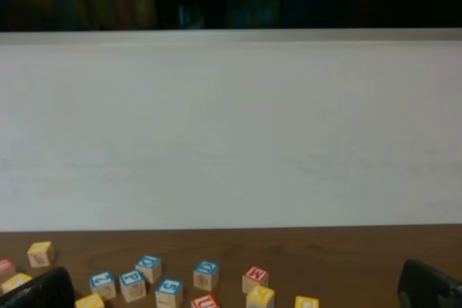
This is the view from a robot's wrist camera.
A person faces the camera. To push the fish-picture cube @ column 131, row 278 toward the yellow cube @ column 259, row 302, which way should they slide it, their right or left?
left
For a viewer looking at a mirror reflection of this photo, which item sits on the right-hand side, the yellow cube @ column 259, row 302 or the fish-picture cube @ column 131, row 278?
the fish-picture cube
